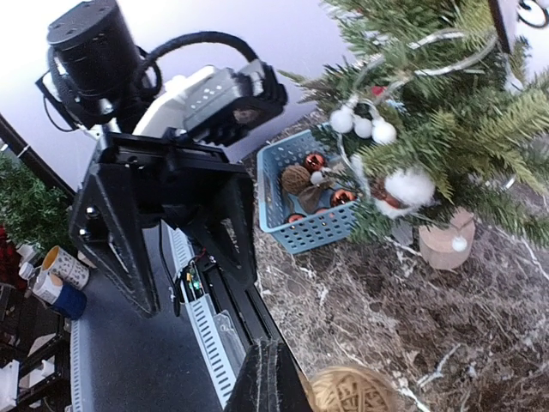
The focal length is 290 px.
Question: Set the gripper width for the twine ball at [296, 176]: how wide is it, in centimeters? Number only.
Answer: 5.3

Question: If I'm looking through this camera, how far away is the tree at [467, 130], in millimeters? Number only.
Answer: 149

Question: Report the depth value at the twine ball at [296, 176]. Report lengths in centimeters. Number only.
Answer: 52.0

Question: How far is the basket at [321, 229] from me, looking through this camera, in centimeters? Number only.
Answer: 42.5

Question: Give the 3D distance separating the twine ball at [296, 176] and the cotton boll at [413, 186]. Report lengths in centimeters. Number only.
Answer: 35.2

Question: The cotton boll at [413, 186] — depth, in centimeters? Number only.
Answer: 17.3

